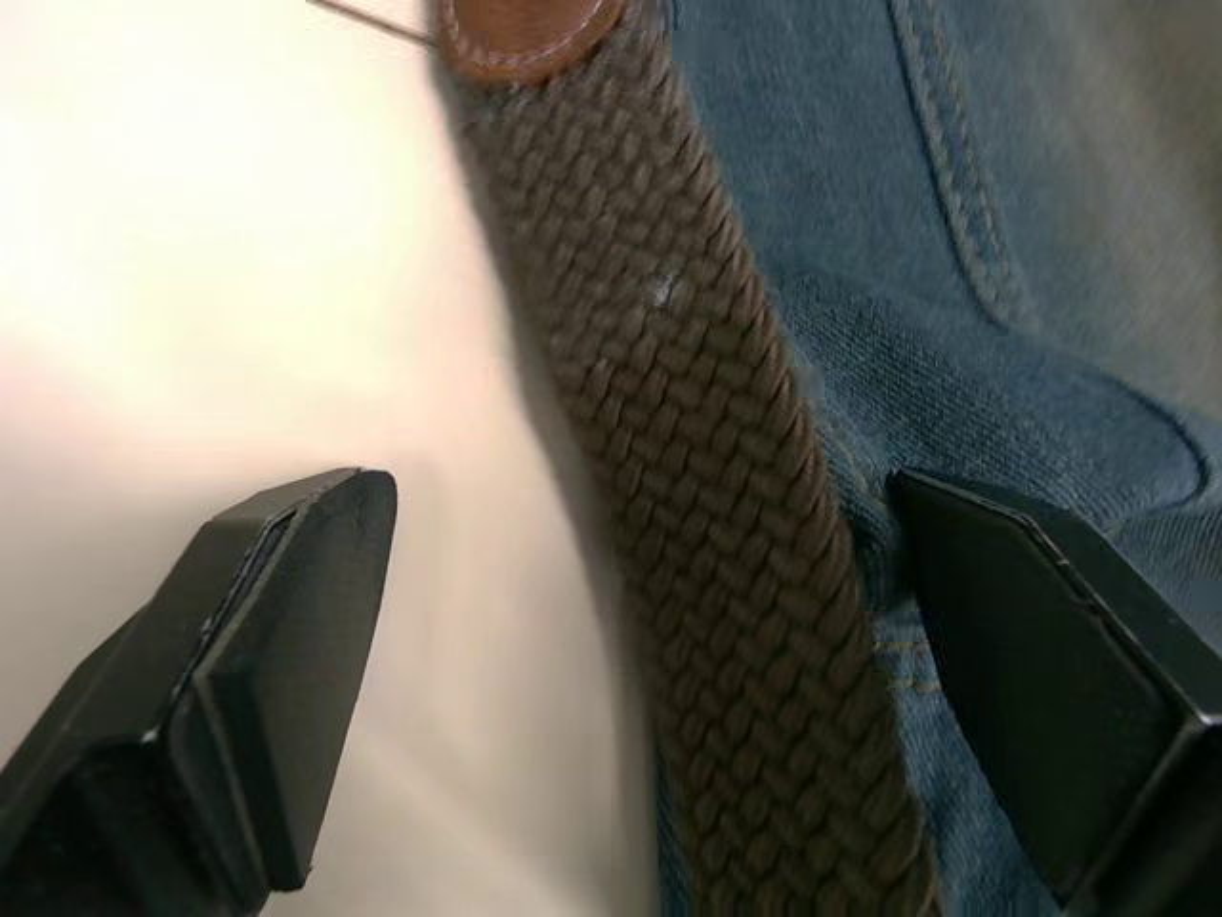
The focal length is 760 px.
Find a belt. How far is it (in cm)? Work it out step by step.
Pixel: (707, 497)
Opposite edges: (598, 485), (811, 419)
Span in pixels = sqrt((811 - 598)**2 + (485 - 419)**2) = 223 px
True span ~ 2.8 cm
Depth = focal length * true span / span in pixels = 760 * 2.8 / 223 = 9.5 cm
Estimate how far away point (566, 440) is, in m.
0.10
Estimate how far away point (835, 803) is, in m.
0.08
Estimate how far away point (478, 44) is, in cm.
10.2
